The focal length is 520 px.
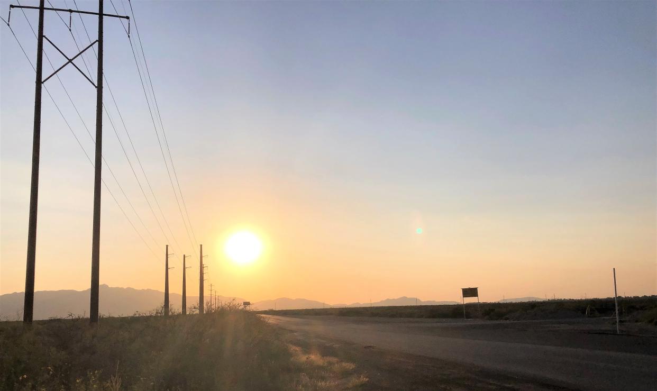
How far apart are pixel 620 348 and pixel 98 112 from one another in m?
25.4

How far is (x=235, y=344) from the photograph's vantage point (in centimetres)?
1925

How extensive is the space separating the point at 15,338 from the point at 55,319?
1260 centimetres

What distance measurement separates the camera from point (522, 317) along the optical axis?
58406 mm

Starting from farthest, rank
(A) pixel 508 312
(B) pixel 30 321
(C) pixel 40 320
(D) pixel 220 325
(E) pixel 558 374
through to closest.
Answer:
(A) pixel 508 312 > (C) pixel 40 320 > (D) pixel 220 325 > (B) pixel 30 321 > (E) pixel 558 374

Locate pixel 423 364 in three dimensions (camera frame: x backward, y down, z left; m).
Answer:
(-19.00, 6.14, -3.44)

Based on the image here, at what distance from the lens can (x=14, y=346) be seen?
1525 cm

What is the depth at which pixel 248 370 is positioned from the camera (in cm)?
1523

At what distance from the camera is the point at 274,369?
1639cm

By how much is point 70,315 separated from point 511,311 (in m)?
60.3

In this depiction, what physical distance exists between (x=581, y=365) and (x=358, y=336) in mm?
20199

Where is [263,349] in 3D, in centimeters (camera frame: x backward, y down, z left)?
(-2047, 601, 255)

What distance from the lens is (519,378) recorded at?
595 inches

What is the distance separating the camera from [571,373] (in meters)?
15.8

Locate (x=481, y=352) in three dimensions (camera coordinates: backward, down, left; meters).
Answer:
(-22.58, 6.77, -6.60)

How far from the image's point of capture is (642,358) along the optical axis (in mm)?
18672

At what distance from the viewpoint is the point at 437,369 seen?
17750mm

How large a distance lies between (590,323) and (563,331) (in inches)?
459

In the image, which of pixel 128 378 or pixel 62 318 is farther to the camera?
pixel 62 318

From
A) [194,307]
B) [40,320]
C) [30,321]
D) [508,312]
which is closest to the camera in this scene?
[30,321]

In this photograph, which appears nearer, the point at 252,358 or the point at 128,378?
the point at 128,378

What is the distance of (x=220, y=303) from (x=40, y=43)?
19056 mm

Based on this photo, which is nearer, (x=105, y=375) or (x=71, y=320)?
(x=105, y=375)
